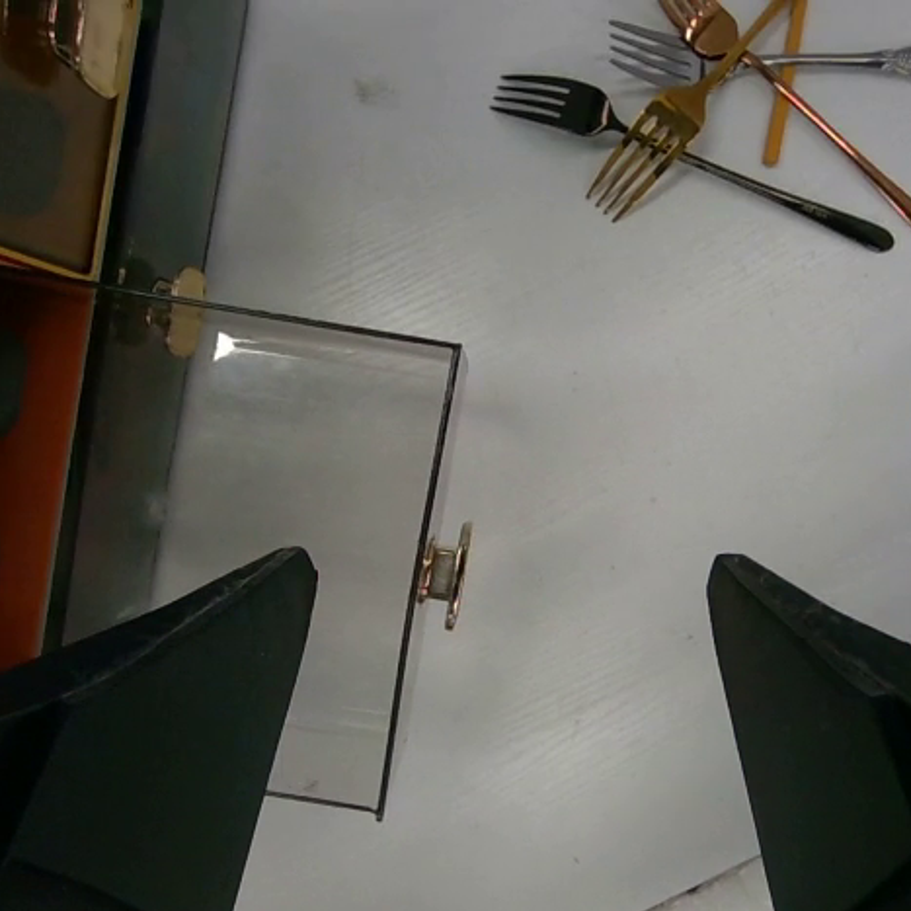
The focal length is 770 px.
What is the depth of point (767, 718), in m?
0.115
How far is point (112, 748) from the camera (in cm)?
8.1
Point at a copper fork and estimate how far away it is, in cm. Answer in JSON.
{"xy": [712, 39], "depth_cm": 36.8}
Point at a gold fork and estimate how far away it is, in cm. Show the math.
Pixel: (673, 118)
Edge pixels: (658, 96), (699, 132)
Span in the image = sqrt((699 - 658)**2 + (132 - 96)**2) = 55 px
True span ~ 2.5 cm
Distance from the camera = focal length * true span / span in the image = 770 * 2.5 / 55 = 35.0 cm
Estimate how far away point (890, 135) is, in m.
0.374
